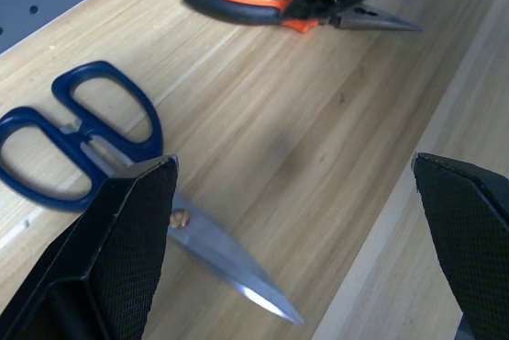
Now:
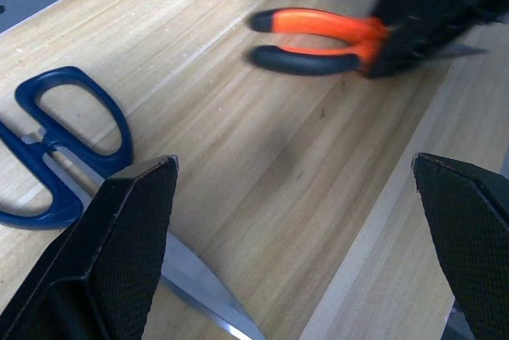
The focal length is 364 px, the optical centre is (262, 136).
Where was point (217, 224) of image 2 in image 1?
[245, 205]
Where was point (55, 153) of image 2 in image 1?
[91, 142]
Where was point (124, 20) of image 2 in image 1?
[148, 15]
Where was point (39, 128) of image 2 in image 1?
[75, 119]
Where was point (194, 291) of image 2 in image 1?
[227, 267]
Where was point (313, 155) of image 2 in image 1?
[334, 139]
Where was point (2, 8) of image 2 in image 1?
[35, 8]
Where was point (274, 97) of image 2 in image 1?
[295, 84]
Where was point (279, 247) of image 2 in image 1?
[305, 226]
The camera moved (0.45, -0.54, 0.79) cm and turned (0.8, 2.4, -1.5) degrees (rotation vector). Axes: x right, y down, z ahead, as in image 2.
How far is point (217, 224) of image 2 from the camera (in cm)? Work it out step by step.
Same point in image 1: (245, 205)
Lens distortion: small
Without the rotation = (245, 205) rotated by (-0.8, -2.4, 1.5) degrees = (228, 210)
Parallax in y = 210 − 224 = -14 px
Pixels from centre = 210 − 136 = 74 px
Depth = (focal length × move down − pixels from centre × move ahead) ÷ parallax = (364 × (-0.54) − 74 × 0.79) ÷ (-14) = (-196.56 − 58.46) ÷ (-14) = -255.02 ÷ (-14) = 18.2 cm
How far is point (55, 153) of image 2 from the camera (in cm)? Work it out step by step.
Same point in image 1: (91, 142)
Lens distortion: small
Without the rotation = (91, 142) rotated by (-0.8, -2.4, 1.5) degrees = (72, 142)
Parallax in x = 72 − 55 = 17 px
Pixels from centre = 72 − 262 = -190 px
Depth = (focal length × move right − pixels from centre × move ahead) ÷ parallax = (364 × 0.45 − (-190) × 0.79) ÷ 17 = (163.8 − (-150.1)) ÷ 17 = 313.9 ÷ 17 = 18.5 cm
